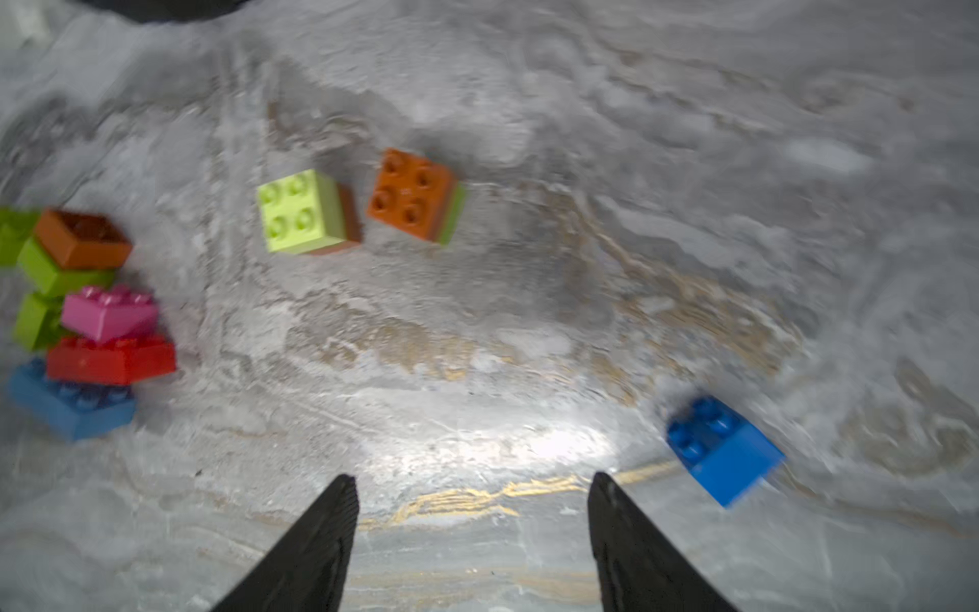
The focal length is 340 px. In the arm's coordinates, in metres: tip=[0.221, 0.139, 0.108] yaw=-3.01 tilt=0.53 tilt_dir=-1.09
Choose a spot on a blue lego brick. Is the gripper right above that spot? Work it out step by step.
Blue lego brick: at (729, 455)
Spot straight below the gripper: (510, 403)
Gap right in the image ≈ 0.094 m
Gap up in the image ≈ -0.006 m
Image right, in the arm's axes = (cos(yaw), sin(yaw)) = (cos(-3.01), sin(-3.01)) = (-0.991, -0.131)
Image up, in the arm's axes = (-sin(yaw), cos(yaw)) = (0.131, -0.991)
Move = gap right × image right + gap up × image up = 0.094 × (-0.991, -0.131) + (-0.006) × (0.131, -0.991) = (-0.094, -0.006) m
Goal = tip + move = (0.221, 0.139) + (-0.094, -0.006) = (0.127, 0.133) m
Length of the move = √((-0.094)² + (-0.006)²) = 0.094 m
Lined up (within 0.02 m)? 0.094 ≥ 0.02, so no
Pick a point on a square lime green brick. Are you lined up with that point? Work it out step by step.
Square lime green brick: at (301, 207)
Spot straight below the gripper: (510, 403)
Gap right in the image ≈ -0.098 m
Gap up in the image ≈ 0.095 m
Image right, in the arm's axes = (cos(yaw), sin(yaw)) = (cos(-3.01), sin(-3.01)) = (-0.991, -0.131)
Image up, in the arm's axes = (-sin(yaw), cos(yaw)) = (0.131, -0.991)
Move = gap right × image right + gap up × image up = -0.098 × (-0.991, -0.131) + 0.095 × (0.131, -0.991) = (0.110, -0.081) m
Goal = tip + move = (0.221, 0.139) + (0.110, -0.081) = (0.331, 0.058) m
Length of the move = √(0.110² + (-0.081)²) = 0.137 m
Lined up (within 0.02 m)? 0.137 ≥ 0.02, so no
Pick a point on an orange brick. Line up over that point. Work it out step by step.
Orange brick: at (83, 240)
Spot straight below the gripper: (510, 403)
Gap right in the image ≈ -0.262 m
Gap up in the image ≈ 0.086 m
Image right, in the arm's axes = (cos(yaw), sin(yaw)) = (cos(-3.01), sin(-3.01)) = (-0.991, -0.131)
Image up, in the arm's axes = (-sin(yaw), cos(yaw)) = (0.131, -0.991)
Move = gap right × image right + gap up × image up = -0.262 × (-0.991, -0.131) + 0.086 × (0.131, -0.991) = (0.271, -0.051) m
Goal = tip + move = (0.221, 0.139) + (0.271, -0.051) = (0.492, 0.088) m
Length of the move = √(0.271² + (-0.051)²) = 0.276 m
Lined up before moving (within 0.02 m)? 0.276 ≥ 0.02, so no
